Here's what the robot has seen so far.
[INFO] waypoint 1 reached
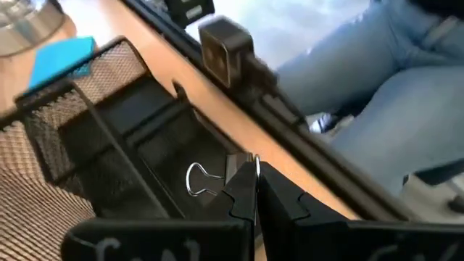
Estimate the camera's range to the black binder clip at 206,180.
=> 189 mm
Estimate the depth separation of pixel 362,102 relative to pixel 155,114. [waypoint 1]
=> 208 mm
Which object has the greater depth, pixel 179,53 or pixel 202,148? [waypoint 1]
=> pixel 179,53
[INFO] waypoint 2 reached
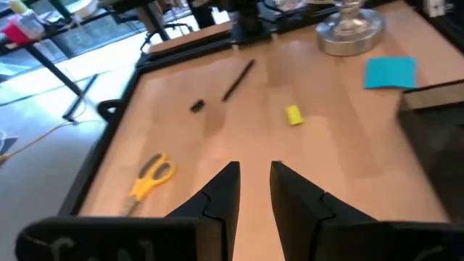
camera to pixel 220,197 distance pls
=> 70 mm
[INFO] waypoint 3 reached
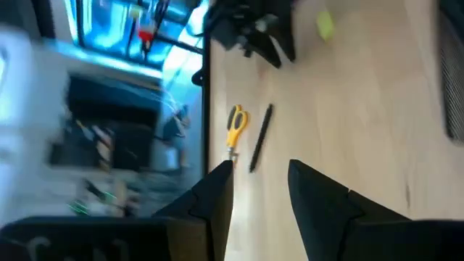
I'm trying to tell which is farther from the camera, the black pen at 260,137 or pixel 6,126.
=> pixel 6,126
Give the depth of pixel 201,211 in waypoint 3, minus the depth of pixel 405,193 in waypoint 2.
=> -230 mm
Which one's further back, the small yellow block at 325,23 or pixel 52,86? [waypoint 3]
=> pixel 52,86
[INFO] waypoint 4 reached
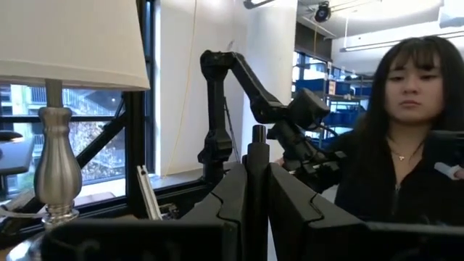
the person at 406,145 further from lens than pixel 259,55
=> no
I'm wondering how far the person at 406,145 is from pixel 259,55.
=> 2447 mm
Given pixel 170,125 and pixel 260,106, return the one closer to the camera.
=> pixel 260,106
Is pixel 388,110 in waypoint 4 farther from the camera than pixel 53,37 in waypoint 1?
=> yes
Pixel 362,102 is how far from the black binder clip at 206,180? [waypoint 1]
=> 378 mm
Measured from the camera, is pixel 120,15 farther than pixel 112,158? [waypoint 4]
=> no
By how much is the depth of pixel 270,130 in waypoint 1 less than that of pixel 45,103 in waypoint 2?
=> 2767 mm
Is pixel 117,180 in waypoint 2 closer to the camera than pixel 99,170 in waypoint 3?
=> yes
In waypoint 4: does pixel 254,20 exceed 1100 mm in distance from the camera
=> yes
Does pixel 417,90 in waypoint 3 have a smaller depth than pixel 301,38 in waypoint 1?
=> yes
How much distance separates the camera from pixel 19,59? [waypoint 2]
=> 3587 mm
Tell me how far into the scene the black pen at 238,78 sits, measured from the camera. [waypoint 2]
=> 546 mm
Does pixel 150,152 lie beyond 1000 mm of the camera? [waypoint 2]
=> no
